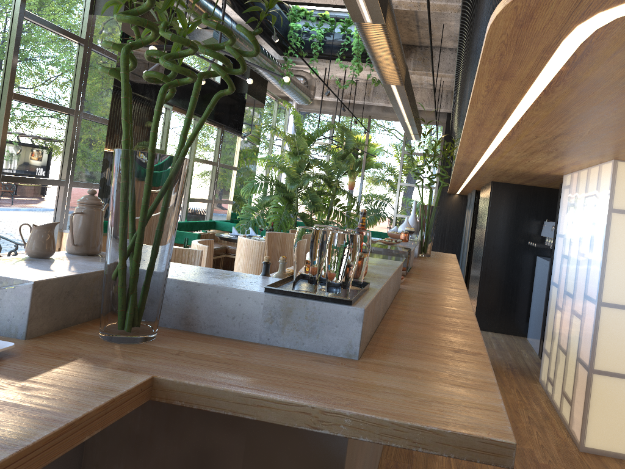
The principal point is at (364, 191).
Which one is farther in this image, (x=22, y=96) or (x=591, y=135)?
(x=22, y=96)

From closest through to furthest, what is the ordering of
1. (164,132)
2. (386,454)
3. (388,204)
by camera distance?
1. (386,454)
2. (164,132)
3. (388,204)

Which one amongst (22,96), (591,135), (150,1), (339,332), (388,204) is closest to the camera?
(150,1)

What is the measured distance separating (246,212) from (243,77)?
457 centimetres

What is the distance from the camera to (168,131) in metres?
8.26

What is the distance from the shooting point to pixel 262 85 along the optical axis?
10.9 meters

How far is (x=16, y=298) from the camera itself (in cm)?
140

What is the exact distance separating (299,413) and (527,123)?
2076mm

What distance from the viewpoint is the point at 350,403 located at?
1.24 m

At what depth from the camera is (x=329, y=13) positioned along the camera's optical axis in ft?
33.4

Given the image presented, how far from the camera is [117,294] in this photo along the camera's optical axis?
1.44 m

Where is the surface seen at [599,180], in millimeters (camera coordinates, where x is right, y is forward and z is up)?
(1766, 4074, 80)

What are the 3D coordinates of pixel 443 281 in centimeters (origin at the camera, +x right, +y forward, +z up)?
(54, 368, -61)

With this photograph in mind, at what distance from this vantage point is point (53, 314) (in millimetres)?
1481

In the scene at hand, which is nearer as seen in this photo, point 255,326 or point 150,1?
point 150,1

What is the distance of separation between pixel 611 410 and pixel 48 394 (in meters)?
3.68

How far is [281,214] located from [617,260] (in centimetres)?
682

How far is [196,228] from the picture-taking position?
926 centimetres

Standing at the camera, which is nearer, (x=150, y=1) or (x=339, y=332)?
(x=150, y=1)

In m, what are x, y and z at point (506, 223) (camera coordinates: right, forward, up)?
(1.93, 7.34, -0.43)

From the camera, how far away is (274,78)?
9.76 metres

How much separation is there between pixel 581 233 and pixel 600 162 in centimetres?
68

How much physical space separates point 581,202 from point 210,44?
3.71m
